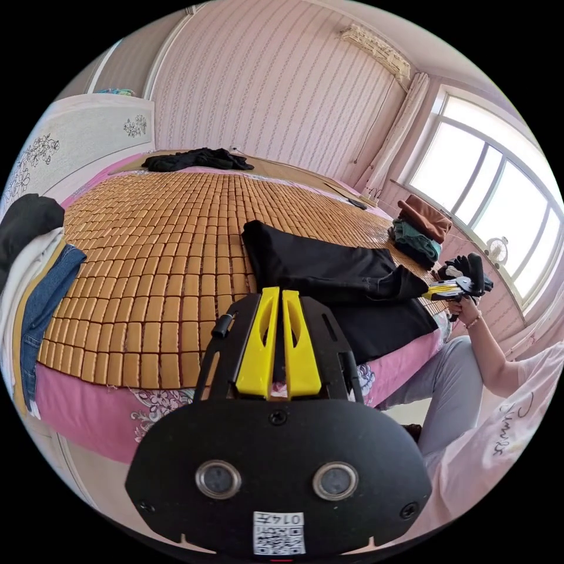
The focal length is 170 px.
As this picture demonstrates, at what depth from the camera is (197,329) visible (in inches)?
8.19

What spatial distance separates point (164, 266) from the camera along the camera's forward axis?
0.25 m

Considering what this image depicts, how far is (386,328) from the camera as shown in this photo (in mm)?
318

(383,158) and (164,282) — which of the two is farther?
(383,158)

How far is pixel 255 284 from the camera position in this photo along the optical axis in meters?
0.29

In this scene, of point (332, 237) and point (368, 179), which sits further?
point (368, 179)

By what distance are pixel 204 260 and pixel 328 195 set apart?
3.585 feet

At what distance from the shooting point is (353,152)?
6.042 ft

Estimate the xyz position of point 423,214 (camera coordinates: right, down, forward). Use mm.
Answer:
(841, -440, 721)

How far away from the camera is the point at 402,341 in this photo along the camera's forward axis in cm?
31.2

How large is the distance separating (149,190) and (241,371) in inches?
30.35

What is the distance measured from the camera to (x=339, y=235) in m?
0.61

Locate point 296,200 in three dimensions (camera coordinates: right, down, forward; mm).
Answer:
(60, -418, 733)

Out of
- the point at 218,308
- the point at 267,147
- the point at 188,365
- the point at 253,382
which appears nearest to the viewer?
the point at 253,382

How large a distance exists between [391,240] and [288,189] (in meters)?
0.68

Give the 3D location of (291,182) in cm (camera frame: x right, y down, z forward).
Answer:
(4.6, -72.6, 101.0)

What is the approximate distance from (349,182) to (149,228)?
112.24 inches

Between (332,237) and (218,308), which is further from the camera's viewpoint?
(332,237)

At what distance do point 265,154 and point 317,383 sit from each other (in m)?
2.32

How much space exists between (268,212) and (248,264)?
0.990ft

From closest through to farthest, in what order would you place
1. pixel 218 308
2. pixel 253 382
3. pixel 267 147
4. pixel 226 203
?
pixel 253 382
pixel 218 308
pixel 226 203
pixel 267 147

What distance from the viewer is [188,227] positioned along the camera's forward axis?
13.85 inches

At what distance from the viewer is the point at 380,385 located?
9.76 inches
